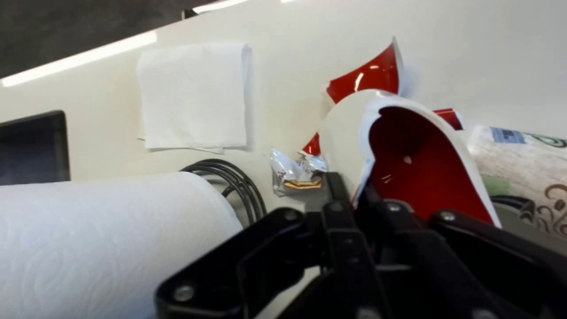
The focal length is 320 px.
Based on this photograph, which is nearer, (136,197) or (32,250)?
(32,250)

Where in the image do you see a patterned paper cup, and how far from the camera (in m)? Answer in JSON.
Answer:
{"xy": [526, 168], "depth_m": 0.245}

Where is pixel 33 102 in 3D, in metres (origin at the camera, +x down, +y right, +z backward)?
(-0.108, -0.465, -0.600)

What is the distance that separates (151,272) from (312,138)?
21.1 centimetres

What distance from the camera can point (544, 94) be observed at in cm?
29.1

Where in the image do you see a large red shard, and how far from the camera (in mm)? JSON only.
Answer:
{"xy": [370, 79], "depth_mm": 326}

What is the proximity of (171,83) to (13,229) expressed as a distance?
1.000ft

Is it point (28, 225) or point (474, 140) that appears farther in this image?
point (474, 140)

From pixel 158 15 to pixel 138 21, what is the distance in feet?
0.395

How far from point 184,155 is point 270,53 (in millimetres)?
185

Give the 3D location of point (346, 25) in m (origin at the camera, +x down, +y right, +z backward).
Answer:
(-0.150, 0.067, -0.361)

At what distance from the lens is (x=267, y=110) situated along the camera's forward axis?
1.323ft

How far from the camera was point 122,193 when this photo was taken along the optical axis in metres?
0.272

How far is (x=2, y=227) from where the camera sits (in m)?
0.190

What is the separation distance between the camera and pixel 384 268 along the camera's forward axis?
0.317ft

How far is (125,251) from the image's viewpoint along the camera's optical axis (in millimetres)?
235

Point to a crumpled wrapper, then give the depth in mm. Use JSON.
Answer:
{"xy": [295, 172], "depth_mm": 356}

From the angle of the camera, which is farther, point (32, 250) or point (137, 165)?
point (137, 165)

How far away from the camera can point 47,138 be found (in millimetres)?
594

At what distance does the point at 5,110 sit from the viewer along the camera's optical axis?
2.102 ft
